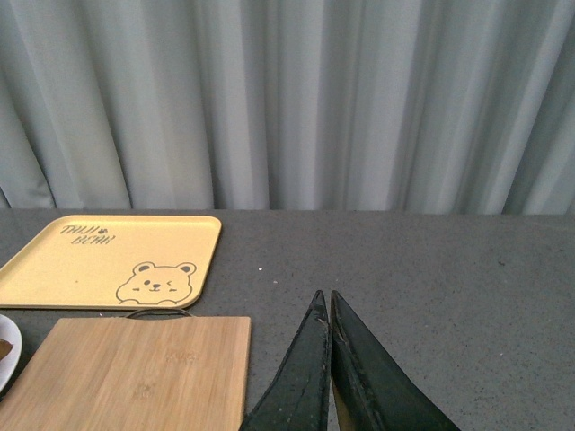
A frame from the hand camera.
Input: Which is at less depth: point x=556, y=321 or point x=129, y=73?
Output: Point x=556, y=321 sits closer.
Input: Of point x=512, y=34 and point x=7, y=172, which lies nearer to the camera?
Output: Point x=512, y=34.
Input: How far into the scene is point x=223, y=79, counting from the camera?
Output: Approximately 591 millimeters.
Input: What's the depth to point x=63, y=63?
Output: Depth: 547 millimeters.
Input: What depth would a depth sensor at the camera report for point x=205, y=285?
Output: Looks like 517 millimeters.
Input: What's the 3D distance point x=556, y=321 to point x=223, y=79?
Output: My estimate is 598 millimeters.
